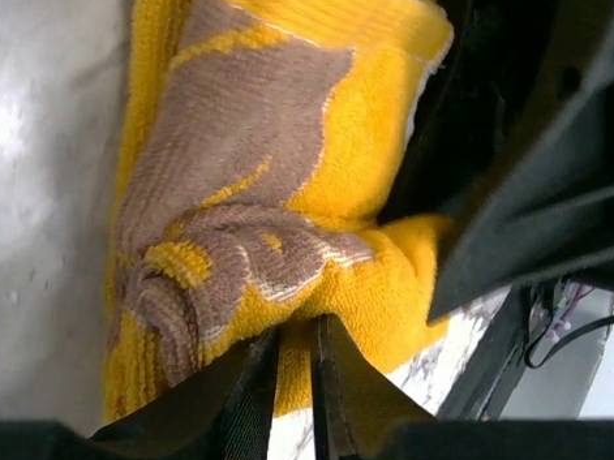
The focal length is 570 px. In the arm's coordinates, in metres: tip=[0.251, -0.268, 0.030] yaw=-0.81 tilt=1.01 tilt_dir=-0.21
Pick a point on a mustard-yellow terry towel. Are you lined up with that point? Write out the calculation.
Mustard-yellow terry towel: at (292, 31)
Where the gripper would land, going straight down: (232, 302)
Error right in the image ≈ 0.000 m
Error up in the image ≈ 0.072 m
Image right, in the arm's axes = (cos(yaw), sin(yaw)) = (cos(-0.81), sin(-0.81)) = (0.689, -0.724)
Image up, in the arm's axes = (-sin(yaw), cos(yaw)) = (0.724, 0.689)
Move = error right · image right + error up · image up = 0.000 · (0.689, -0.724) + 0.072 · (0.724, 0.689) = (0.052, 0.050) m
Target = tip + move = (0.251, -0.268) + (0.052, 0.050) = (0.303, -0.218) m
Length of the move = √(0.052² + 0.050²) = 0.072 m
Lined up (within 0.02 m)? 0.072 ≥ 0.02, so no
